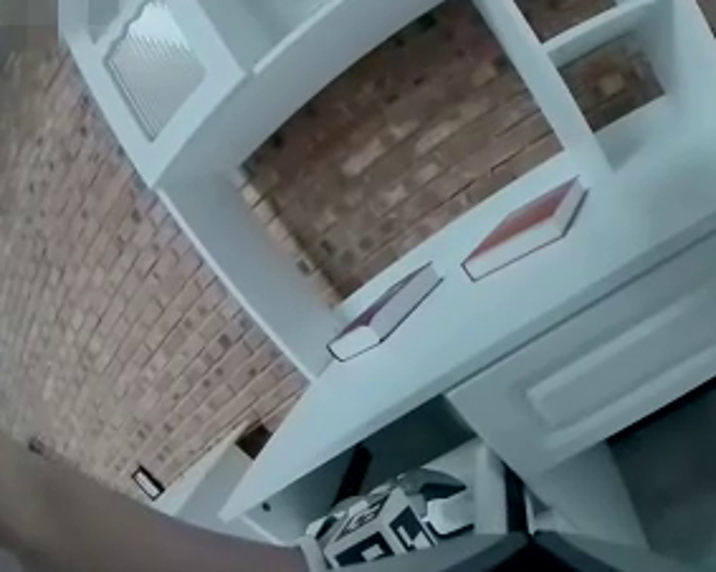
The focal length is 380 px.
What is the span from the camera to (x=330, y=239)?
41.53 inches

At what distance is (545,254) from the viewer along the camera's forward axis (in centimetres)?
44.0

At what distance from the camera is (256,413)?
132.4 cm

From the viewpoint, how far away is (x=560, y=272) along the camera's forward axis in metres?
0.352

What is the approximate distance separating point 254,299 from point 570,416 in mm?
670

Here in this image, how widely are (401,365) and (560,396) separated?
0.207m

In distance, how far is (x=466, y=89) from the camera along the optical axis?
840mm

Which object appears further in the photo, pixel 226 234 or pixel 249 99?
pixel 226 234

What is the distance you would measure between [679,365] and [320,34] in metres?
0.758

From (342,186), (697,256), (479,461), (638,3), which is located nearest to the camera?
(697,256)

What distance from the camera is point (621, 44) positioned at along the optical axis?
67.9 cm

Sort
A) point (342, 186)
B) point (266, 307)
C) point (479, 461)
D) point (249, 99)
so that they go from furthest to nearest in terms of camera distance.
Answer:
point (342, 186) > point (266, 307) > point (249, 99) > point (479, 461)

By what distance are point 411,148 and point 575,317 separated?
2.400ft

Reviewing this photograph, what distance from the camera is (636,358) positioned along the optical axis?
275 mm

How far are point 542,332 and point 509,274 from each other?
0.599 ft

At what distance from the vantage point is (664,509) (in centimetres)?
60.7

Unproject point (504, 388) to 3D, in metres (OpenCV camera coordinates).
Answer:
(0.130, 0.095, 0.326)

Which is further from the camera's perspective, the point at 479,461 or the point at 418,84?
the point at 418,84

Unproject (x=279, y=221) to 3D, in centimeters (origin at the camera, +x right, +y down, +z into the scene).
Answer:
(-20.8, -16.8, 108.6)

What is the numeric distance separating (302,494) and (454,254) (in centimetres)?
54.3

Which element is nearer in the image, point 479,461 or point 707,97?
point 479,461

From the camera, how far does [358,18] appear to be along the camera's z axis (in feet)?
2.236

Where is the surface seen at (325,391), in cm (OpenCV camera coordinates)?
(-6.1, 17.5, 66.7)
